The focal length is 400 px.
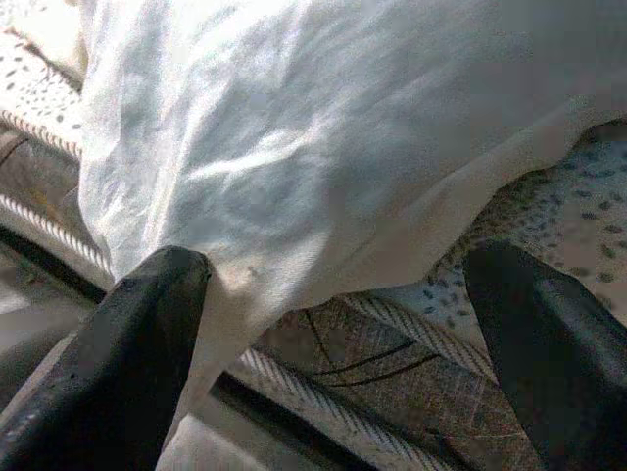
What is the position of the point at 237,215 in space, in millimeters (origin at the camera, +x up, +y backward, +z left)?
(4, -94, 18)

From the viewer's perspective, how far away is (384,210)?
0.291 feet

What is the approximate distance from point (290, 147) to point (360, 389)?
0.455 ft

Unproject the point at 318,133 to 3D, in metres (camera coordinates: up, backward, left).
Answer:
(0.020, -0.082, -0.001)

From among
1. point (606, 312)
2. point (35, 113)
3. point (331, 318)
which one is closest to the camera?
point (606, 312)

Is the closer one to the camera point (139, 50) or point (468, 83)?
point (468, 83)

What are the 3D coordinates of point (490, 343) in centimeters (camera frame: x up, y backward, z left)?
(-2.6, -9.3, -4.1)

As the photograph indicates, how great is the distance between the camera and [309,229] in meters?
0.088

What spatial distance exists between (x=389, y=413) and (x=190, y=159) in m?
0.145

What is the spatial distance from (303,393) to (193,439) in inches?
16.89

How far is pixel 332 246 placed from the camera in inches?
3.50

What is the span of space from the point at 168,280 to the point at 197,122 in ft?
0.131

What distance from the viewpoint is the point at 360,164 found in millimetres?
81

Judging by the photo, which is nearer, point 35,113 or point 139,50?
point 139,50

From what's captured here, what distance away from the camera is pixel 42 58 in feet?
0.995

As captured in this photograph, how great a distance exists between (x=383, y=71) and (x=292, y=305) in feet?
0.192

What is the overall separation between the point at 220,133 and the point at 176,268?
3.2 cm

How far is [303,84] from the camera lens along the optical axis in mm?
83

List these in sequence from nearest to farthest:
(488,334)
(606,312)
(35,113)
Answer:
(606,312) < (488,334) < (35,113)

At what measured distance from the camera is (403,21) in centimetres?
7.4

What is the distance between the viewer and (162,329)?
7.2 centimetres

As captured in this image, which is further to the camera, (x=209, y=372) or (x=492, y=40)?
(x=209, y=372)

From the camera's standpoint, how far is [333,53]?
7.7cm
